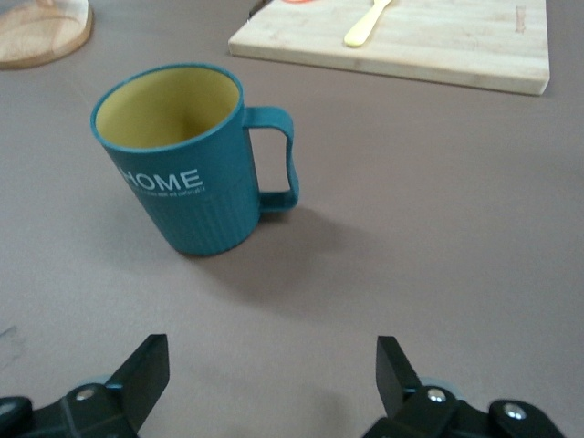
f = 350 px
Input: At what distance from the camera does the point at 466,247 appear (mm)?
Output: 232
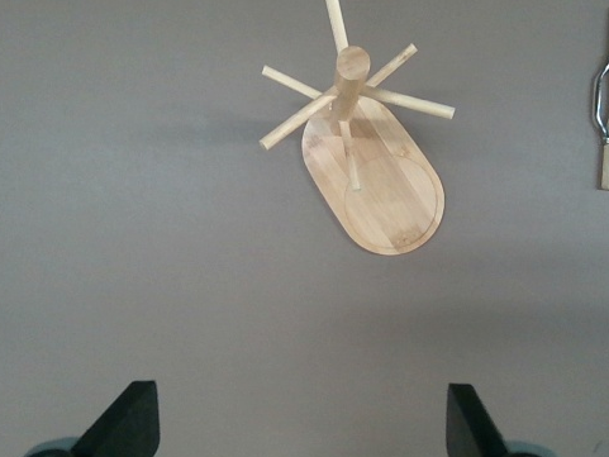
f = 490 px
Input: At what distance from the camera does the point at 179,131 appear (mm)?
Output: 638
